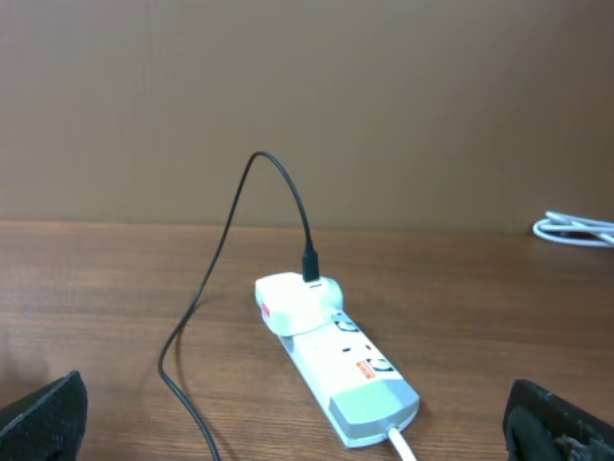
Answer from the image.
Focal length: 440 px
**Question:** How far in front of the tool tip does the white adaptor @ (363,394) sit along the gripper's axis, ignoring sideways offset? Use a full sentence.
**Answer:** In the pointing direction, the distance still to close between the jaws and the white adaptor @ (363,394) is 16.9 centimeters.

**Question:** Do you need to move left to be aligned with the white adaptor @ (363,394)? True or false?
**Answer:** False.

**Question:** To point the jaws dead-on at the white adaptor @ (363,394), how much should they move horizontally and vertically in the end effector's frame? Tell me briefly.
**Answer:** Move 4.8 centimeters right and 16.2 centimeters down.

